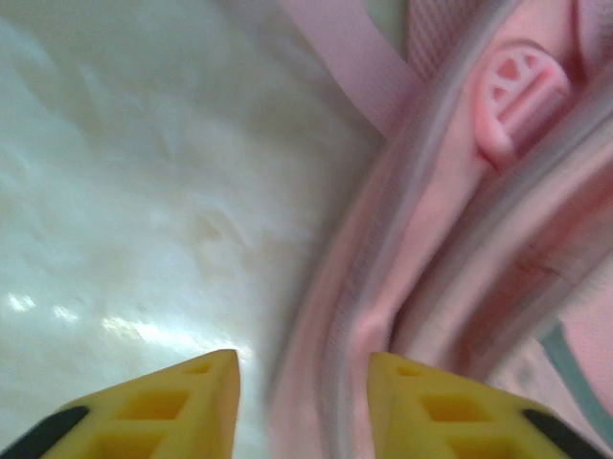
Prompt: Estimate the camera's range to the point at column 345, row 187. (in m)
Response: About 0.159 m.

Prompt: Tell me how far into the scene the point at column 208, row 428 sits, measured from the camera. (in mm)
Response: About 67 mm.

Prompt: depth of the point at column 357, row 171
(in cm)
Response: About 15.8 cm.

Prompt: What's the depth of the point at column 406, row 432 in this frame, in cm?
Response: About 6.3 cm.

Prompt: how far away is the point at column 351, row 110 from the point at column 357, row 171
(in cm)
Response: About 2.5 cm.

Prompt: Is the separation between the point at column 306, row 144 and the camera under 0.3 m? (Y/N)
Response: Y.

